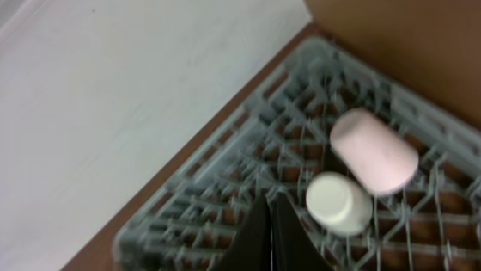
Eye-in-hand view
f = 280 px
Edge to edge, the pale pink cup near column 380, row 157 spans 6.6 centimetres.
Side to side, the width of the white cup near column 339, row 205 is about 6.5 centimetres.
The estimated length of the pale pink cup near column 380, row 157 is 10.3 centimetres.
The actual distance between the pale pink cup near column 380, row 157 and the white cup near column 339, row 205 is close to 7.3 centimetres.
